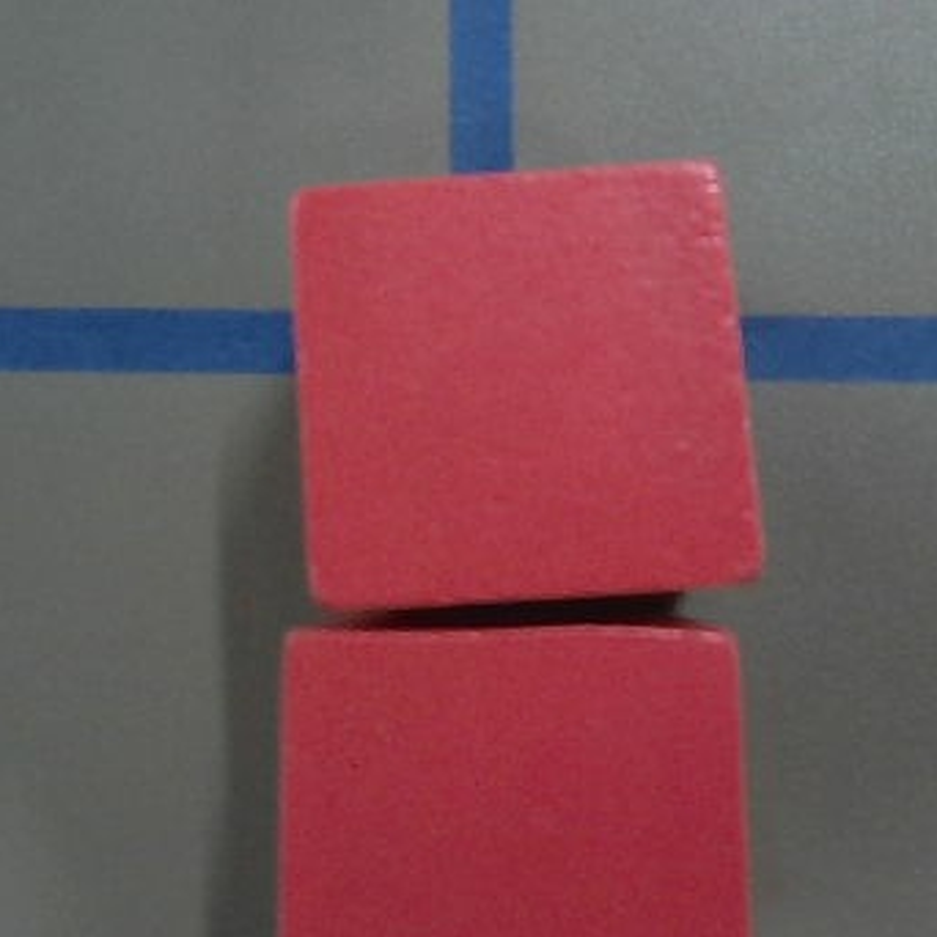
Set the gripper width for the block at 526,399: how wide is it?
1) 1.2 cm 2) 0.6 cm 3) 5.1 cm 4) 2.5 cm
3
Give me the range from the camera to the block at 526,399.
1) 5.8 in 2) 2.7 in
1
